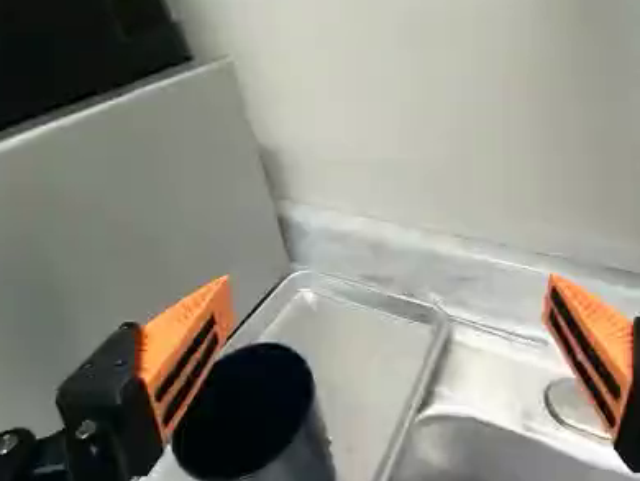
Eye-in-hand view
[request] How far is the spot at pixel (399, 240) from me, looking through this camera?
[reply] 495 mm
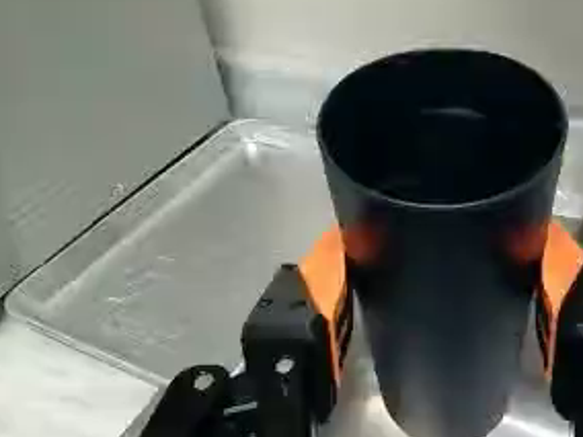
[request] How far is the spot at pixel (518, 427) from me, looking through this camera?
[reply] 536 mm
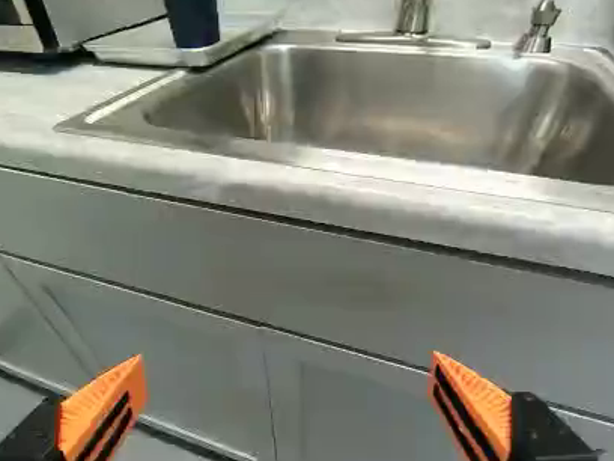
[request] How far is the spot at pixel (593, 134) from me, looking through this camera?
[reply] 493 mm
